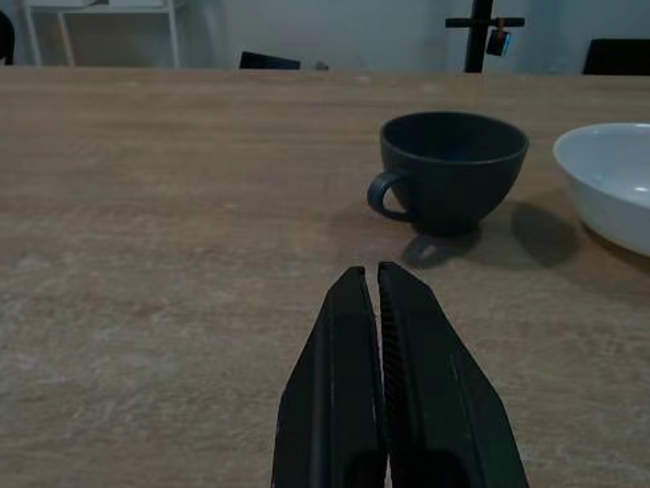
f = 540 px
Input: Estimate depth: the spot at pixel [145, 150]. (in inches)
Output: 20
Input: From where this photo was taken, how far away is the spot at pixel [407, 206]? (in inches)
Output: 13
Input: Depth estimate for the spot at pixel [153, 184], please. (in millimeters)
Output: 436
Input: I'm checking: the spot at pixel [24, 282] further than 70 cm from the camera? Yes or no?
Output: no
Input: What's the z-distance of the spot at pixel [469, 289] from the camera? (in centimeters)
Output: 30
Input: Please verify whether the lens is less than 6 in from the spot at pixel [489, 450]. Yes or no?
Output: yes
